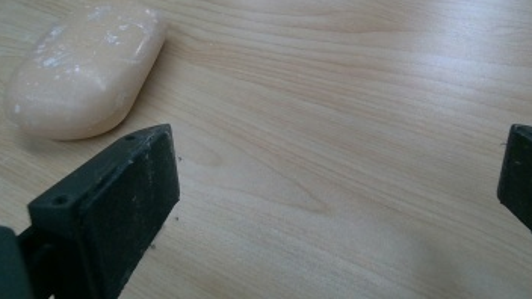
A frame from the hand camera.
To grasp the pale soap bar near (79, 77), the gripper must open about 5.2 cm.
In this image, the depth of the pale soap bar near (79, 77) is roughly 13.4 cm.
